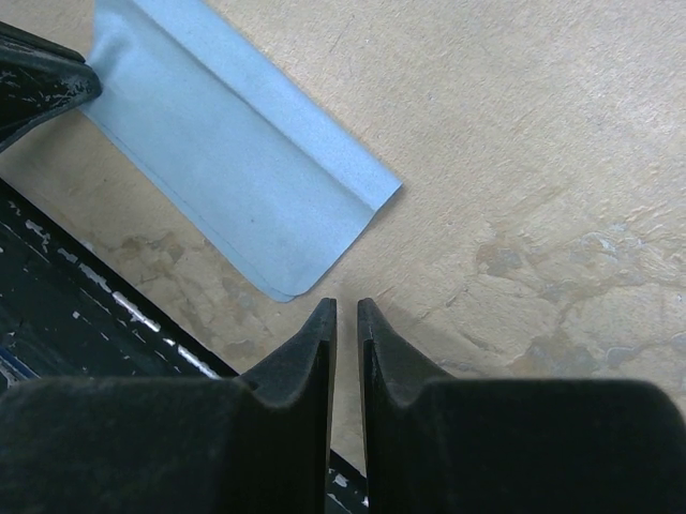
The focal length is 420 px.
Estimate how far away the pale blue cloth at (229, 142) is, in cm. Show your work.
True size ≈ 13.7 cm
Edge pixels: (95, 20), (344, 248)
Size in the image = sqrt((344 - 95)^2 + (248 - 20)^2) = 338 px
Depth = focal length * true size / size in the image = 420 * 13.7 / 338 = 17.0 cm
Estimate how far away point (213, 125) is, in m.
0.17
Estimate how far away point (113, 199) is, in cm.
17.8
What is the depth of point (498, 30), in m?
0.14
